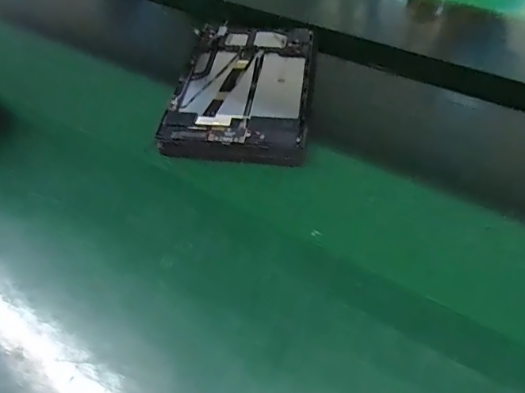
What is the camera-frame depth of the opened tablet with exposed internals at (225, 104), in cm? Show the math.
Opposite edges: (158, 127), (308, 127)
True size parallel to the image plane ≈ 17.8 cm
Size in the image = 308 − 158 = 150 px
Focal length ≈ 450 px
Distance from the camera = focal length × true size / size in the image = 450 × 17.8 / 150 = 53.4 cm
